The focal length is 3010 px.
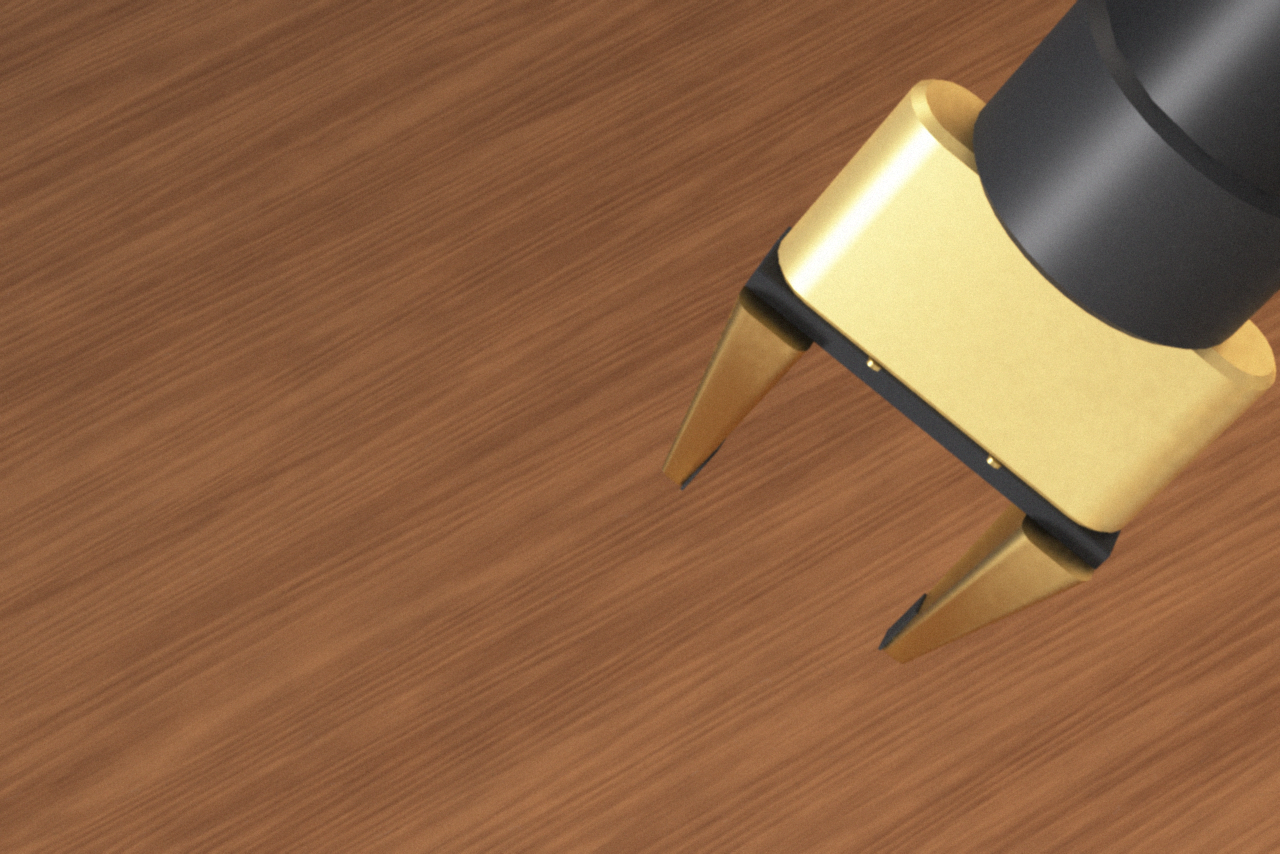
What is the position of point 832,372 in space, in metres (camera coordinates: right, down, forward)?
(0.130, -0.037, 2.037)

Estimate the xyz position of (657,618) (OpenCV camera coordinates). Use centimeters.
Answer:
(1.1, 12.2, 191.2)

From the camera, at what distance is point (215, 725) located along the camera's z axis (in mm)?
1920

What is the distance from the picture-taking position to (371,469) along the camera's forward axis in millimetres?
2057

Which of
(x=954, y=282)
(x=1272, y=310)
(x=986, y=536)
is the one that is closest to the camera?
(x=954, y=282)

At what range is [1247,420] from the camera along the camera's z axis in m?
1.934

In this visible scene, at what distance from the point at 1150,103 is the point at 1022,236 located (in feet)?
0.130

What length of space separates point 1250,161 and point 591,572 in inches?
54.55

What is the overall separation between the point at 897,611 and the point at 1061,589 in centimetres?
121.9

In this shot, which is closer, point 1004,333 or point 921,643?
point 1004,333

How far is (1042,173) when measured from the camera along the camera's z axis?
0.600m

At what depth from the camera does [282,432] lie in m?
2.100

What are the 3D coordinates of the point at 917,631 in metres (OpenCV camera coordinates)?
(0.064, 0.047, 0.694)

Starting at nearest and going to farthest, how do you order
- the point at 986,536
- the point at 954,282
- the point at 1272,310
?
the point at 954,282, the point at 986,536, the point at 1272,310

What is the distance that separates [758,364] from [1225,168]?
0.124 meters

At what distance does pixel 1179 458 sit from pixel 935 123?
9.0 cm

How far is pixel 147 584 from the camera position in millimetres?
2020

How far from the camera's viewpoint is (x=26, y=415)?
2.164 meters

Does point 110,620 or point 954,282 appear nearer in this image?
point 954,282

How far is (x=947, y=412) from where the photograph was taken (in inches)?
25.81

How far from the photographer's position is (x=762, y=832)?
1777mm

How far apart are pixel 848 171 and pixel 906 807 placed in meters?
1.166

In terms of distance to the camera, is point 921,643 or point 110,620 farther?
point 110,620
